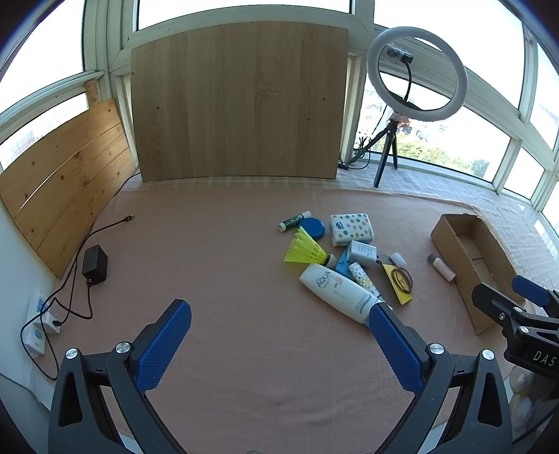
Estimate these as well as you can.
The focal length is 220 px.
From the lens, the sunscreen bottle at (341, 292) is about 11.2 inches away.
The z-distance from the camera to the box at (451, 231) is 13.0 inches.
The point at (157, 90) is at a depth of 14.9 inches.
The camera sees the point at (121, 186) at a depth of 20.0 inches.
